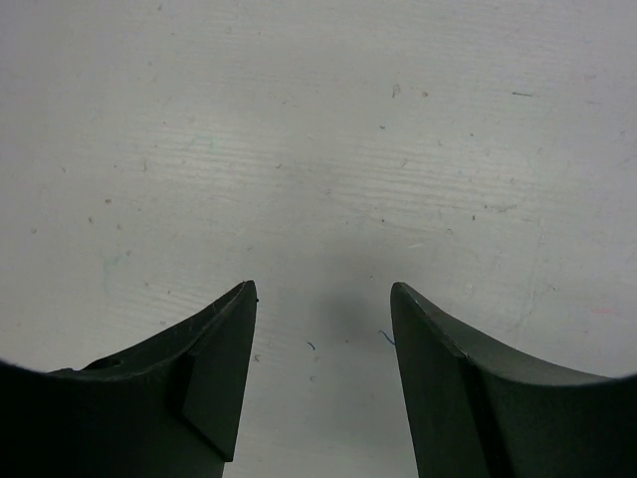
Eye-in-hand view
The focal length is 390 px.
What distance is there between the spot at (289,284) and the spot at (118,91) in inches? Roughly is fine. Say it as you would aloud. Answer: six inches
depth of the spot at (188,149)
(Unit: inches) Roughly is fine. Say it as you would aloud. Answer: eight inches
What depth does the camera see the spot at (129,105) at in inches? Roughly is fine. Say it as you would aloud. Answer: nine inches
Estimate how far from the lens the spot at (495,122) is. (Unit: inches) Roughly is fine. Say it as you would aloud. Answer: eight inches
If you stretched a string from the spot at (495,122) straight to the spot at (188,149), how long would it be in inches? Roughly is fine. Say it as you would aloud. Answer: six inches
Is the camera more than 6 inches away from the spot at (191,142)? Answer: yes
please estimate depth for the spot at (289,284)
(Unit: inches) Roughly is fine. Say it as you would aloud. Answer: eight inches
